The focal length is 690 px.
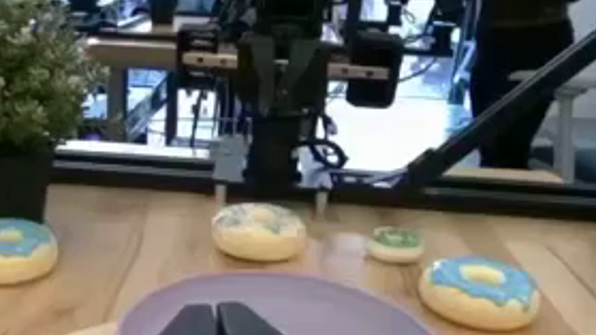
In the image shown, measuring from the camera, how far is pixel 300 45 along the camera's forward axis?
573 millimetres

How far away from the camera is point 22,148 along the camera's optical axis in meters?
0.592

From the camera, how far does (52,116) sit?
0.575 metres

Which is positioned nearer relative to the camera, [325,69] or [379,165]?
[325,69]

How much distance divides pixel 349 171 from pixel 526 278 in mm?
294

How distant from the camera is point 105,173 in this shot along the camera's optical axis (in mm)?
757

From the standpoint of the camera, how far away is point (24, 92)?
567 millimetres

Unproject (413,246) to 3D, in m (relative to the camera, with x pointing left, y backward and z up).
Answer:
(-0.098, -0.640, -0.071)

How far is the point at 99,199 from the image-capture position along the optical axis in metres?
0.709

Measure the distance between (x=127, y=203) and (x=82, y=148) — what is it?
150 mm

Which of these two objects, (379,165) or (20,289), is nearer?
(20,289)

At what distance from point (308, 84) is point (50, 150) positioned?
0.785 feet

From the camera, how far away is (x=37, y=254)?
1.655 ft

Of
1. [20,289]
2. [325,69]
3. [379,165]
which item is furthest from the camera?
[379,165]

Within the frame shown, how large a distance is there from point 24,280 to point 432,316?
30.8 cm

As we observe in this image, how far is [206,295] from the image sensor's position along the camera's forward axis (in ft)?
1.597

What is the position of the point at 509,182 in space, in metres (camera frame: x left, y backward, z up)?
(-0.229, -0.833, -0.019)

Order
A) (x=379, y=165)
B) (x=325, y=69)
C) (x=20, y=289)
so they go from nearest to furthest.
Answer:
(x=20, y=289) < (x=325, y=69) < (x=379, y=165)

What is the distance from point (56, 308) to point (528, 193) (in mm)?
546

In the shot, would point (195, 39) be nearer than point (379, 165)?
Yes

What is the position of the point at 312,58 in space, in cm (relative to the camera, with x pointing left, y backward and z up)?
(-0.9, -56.8, 8.5)

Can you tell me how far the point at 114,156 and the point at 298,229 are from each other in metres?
0.292

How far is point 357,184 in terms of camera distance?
2.542 feet
